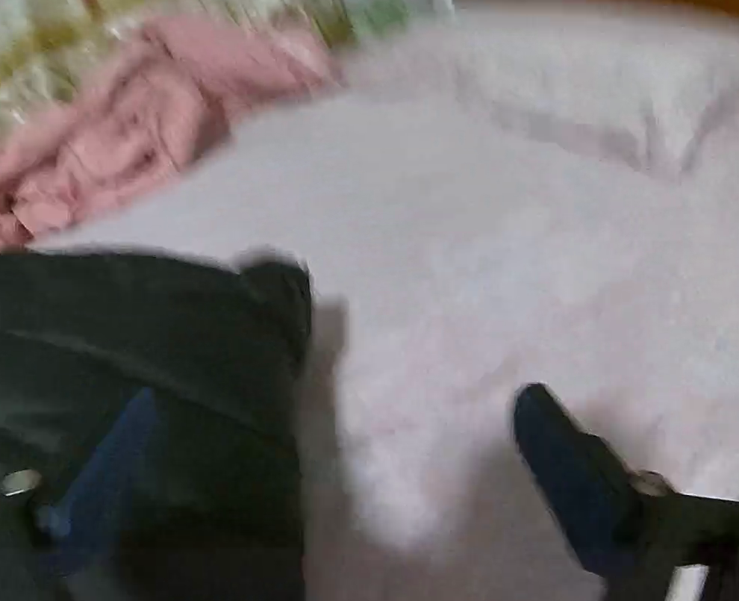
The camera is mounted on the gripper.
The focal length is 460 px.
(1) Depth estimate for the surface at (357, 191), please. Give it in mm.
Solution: 467
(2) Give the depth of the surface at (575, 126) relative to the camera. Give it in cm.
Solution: 42.4
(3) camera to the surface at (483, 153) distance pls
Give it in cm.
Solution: 46.1
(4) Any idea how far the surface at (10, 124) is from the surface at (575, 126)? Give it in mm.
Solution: 1395
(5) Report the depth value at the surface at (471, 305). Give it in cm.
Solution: 29.6
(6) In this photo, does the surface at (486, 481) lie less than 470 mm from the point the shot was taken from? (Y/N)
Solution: Y
